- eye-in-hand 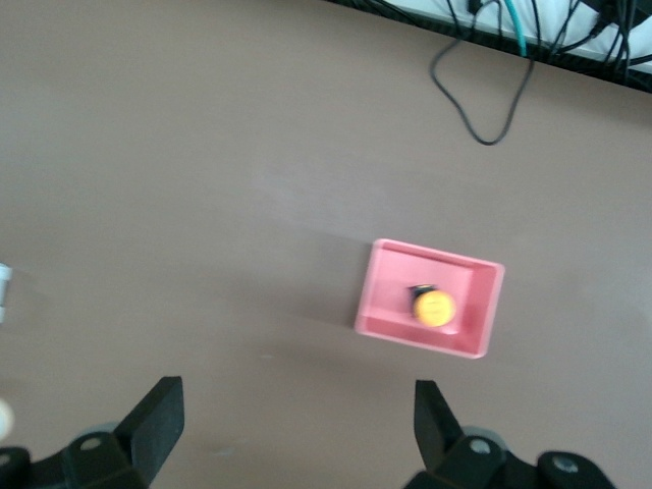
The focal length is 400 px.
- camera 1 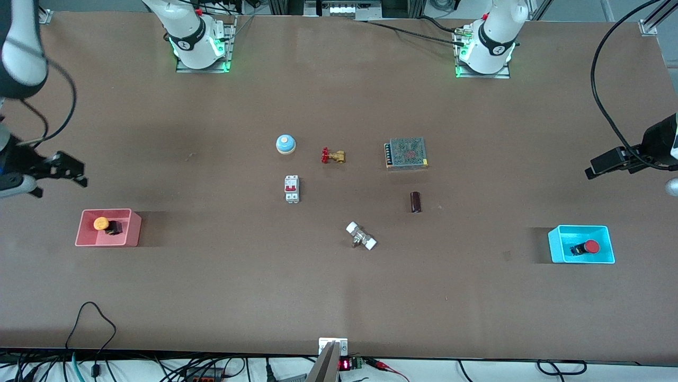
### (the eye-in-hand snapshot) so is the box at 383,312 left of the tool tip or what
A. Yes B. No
B

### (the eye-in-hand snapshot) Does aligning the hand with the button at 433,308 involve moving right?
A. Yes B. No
A

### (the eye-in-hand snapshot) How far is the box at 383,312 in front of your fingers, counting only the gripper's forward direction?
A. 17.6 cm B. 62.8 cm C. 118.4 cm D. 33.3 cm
D

